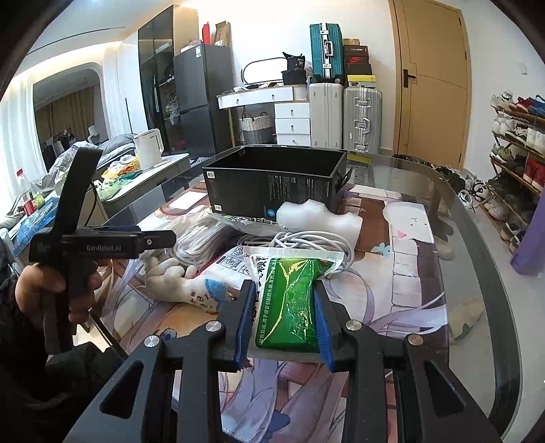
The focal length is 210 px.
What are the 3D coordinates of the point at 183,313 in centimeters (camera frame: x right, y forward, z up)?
(-9.1, 16.6, -7.1)

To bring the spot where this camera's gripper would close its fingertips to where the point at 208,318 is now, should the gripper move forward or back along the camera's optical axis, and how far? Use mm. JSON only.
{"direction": "forward", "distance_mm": 34}

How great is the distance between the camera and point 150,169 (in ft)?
3.149

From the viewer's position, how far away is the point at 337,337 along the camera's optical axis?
70 mm

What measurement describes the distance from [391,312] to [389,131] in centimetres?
236.3

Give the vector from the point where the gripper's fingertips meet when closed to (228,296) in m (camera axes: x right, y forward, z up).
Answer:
(-0.044, 0.025, -0.011)

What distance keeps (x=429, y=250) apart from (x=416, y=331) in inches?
4.71

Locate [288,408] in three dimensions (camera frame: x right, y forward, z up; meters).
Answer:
(0.004, 0.102, -0.113)

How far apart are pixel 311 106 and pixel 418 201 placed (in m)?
1.716

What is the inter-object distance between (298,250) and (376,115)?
184.4 cm

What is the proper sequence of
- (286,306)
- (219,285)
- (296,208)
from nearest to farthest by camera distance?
(286,306), (219,285), (296,208)

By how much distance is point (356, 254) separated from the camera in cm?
21.8

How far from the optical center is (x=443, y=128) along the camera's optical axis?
1.560 meters

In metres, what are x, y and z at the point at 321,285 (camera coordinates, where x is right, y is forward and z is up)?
(0.021, 0.110, -0.027)

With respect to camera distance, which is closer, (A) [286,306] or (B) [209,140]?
(A) [286,306]

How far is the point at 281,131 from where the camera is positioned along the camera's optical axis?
6.168ft

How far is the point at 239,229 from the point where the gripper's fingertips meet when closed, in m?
0.087

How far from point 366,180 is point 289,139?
68.36 inches

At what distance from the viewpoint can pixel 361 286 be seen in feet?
0.602

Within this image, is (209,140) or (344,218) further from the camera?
(209,140)

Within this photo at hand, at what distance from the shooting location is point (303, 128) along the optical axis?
1.787 metres

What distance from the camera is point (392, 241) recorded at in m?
0.232

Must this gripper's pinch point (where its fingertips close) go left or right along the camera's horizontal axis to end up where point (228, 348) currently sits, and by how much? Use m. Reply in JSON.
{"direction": "left", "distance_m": 0.021}

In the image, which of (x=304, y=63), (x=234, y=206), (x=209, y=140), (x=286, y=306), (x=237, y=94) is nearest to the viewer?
(x=286, y=306)

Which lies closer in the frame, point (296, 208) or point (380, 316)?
point (380, 316)

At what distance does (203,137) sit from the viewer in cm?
213.2
